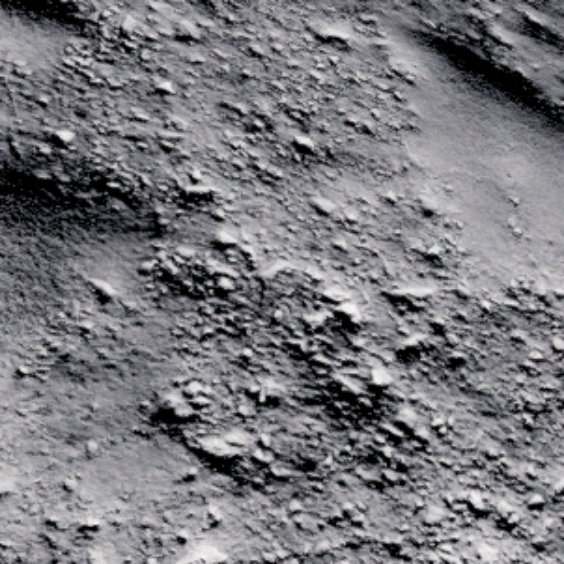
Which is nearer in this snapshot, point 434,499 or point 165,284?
point 434,499

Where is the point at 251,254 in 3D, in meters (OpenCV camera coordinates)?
(-0.10, -0.09, 2.41)

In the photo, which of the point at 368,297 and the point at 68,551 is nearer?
the point at 68,551

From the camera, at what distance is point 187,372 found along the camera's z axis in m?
2.08

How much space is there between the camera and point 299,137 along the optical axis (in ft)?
9.32

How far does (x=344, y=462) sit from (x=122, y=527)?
0.71 metres

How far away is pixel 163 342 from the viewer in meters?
2.13

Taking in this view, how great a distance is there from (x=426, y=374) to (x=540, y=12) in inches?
118

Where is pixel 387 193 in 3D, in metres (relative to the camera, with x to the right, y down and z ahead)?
(0.50, -0.39, 2.74)

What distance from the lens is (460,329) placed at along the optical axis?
2373 mm

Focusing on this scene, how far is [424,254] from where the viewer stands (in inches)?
101

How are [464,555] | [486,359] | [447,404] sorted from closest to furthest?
1. [464,555]
2. [447,404]
3. [486,359]

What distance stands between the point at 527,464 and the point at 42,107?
233 cm

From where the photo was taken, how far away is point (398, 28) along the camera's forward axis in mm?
3496

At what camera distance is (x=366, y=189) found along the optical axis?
2733mm

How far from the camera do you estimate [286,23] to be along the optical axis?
3.30m

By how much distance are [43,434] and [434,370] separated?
4.39 feet

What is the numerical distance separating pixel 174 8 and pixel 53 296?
5.54ft

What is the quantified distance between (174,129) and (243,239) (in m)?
0.61

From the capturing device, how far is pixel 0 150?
249cm

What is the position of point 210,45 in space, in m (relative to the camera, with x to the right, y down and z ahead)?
(-0.30, -1.08, 3.07)

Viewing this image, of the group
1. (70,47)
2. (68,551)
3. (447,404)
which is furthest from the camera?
(70,47)
